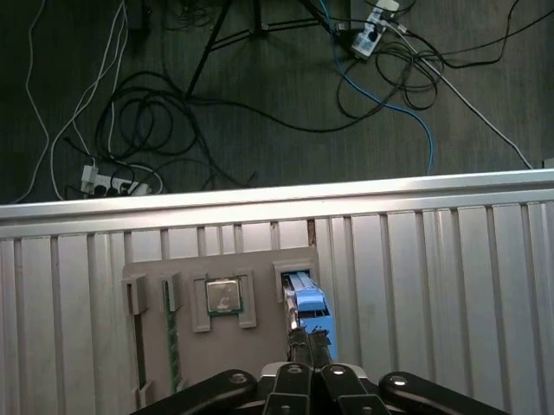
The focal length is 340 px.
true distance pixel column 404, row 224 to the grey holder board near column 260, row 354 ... 20.7 cm
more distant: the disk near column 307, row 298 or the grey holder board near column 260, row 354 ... the grey holder board
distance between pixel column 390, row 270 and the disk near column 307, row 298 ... 19.1 cm
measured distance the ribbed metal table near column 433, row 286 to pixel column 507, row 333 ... 9.6 cm
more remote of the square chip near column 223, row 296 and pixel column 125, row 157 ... pixel column 125, row 157
